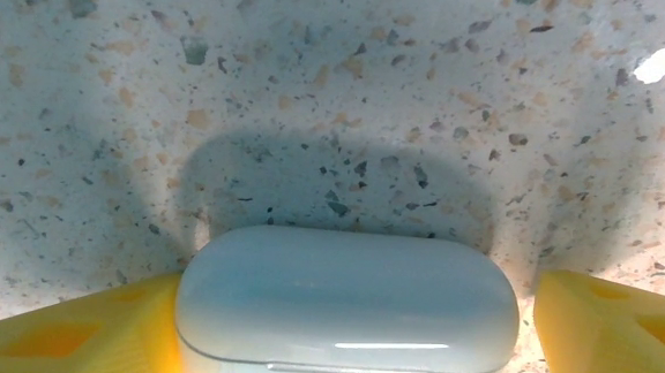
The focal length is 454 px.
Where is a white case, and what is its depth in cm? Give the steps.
Location: (345, 306)
Edge pixels: (176, 312), (516, 312)
Apparent size = 516 - 176 = 340 px
Actual size: about 5.6 cm
Depth = focal length * actual size / apparent size = 454 * 5.6 / 340 = 7.5 cm
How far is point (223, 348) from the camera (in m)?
0.07
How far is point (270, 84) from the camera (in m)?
0.07
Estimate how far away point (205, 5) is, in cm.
6.6
